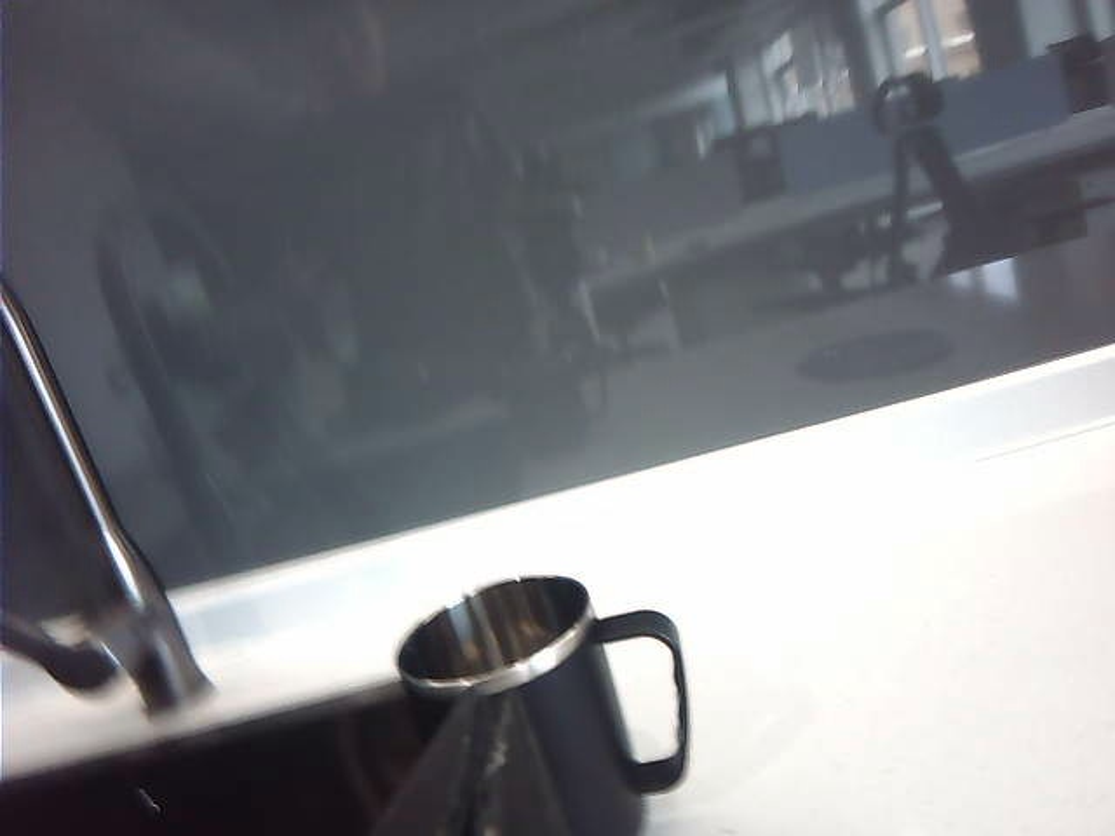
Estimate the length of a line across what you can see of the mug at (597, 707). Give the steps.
Real size ≈ 12.1 cm
Edges: (461, 601), (682, 774)
Apparent size = √((682 - 461)² + (774 - 601)²) = 281 px
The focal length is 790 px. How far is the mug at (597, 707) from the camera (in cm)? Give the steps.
Distance = focal length · real size / apparent size = 790 · 12.1 / 281 = 34.0 cm
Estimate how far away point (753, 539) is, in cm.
59.2
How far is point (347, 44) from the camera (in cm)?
55.5
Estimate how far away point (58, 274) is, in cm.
58.7
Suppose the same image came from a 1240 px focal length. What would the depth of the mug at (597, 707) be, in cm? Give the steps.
Distance = focal length · real size / apparent size = 1240 · 12.1 / 281 = 53.4 cm
